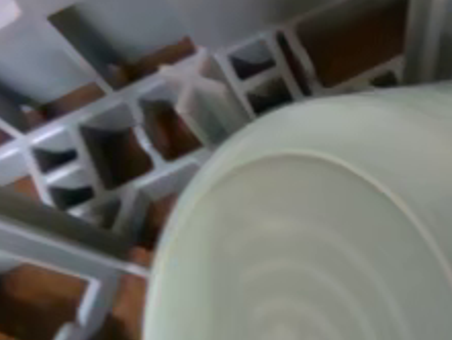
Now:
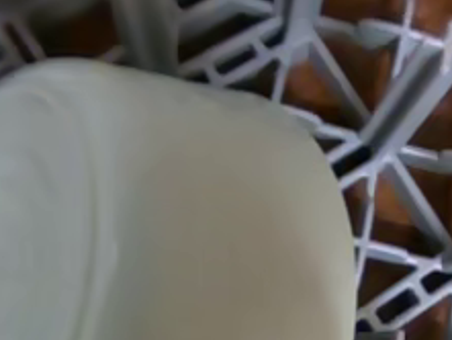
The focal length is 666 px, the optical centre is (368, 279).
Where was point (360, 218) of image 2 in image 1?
out of view
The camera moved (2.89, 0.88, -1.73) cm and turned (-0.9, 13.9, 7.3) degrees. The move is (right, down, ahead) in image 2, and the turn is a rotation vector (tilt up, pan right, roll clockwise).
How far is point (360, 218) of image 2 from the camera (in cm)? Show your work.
Same point in image 1: out of view, so can't triangulate
Depth by eye: about 22.1 cm
